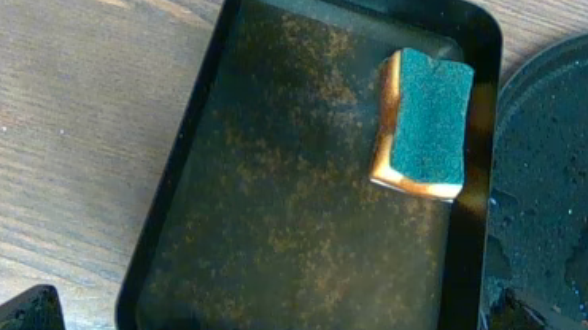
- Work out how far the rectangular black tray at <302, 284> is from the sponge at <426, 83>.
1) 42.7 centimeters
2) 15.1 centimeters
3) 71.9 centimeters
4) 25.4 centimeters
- 2
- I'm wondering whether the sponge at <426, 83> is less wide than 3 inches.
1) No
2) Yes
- 2
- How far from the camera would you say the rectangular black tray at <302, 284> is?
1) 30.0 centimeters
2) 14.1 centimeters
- 1
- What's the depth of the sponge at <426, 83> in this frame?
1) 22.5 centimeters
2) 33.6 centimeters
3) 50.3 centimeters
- 2
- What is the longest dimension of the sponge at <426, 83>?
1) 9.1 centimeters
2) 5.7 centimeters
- 1
